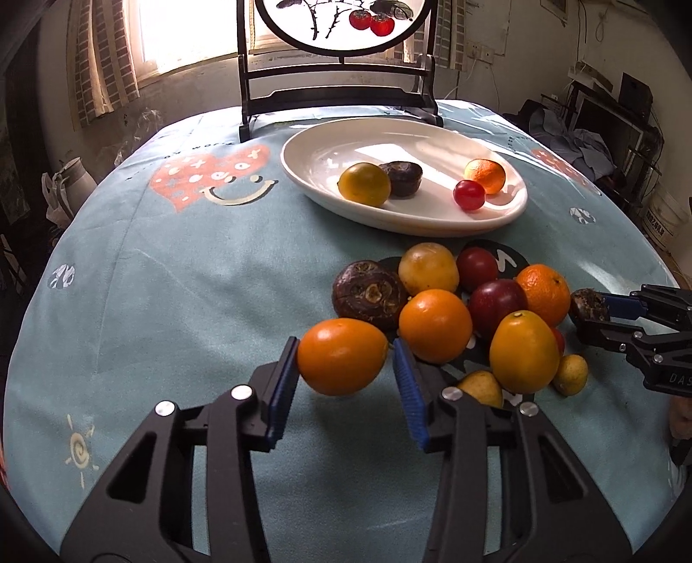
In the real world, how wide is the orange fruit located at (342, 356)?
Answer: Probably around 3.7 cm.
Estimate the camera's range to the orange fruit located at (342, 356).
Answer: Somewhere near 10.4 cm.
